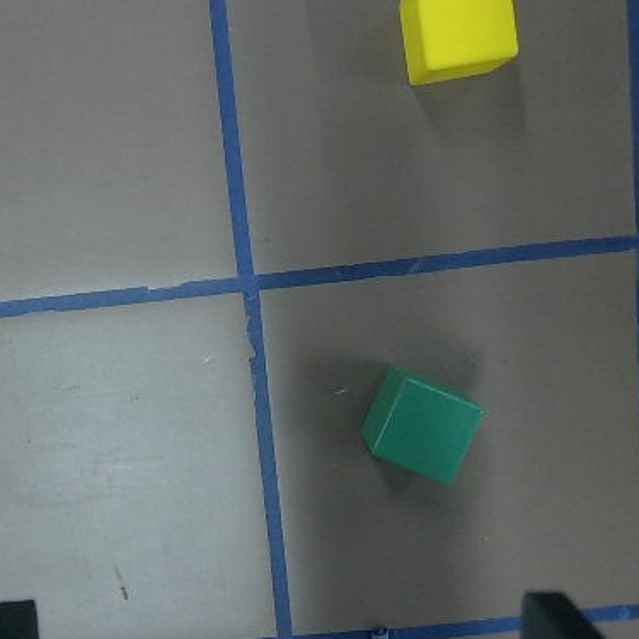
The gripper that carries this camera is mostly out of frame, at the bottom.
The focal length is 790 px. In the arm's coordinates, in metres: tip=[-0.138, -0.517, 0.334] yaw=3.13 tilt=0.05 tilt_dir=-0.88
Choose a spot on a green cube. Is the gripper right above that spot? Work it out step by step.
Green cube: at (421, 425)
Going straight down, the gripper lands at: (252, 378)
Offset right in the picture ≈ 0.094 m
Offset up in the picture ≈ -0.020 m
Picture right, in the arm's axes = (cos(yaw), sin(yaw)) = (cos(3.13), sin(3.13)) = (-1.000, 0.012)
Picture up, in the arm's axes = (-sin(yaw), cos(yaw)) = (-0.012, -1.000)
Move = offset right * picture right + offset up * picture up = 0.094 * (-1.000, 0.012) + (-0.020) * (-0.012, -1.000) = (-0.094, 0.021) m
Target = tip + move = (-0.138, -0.517) + (-0.094, 0.021) = (-0.232, -0.496) m
Length of the move = sqrt((-0.094)^2 + 0.021^2) = 0.096 m
Lined up (within 0.02 m)? 0.096 >= 0.02, so no
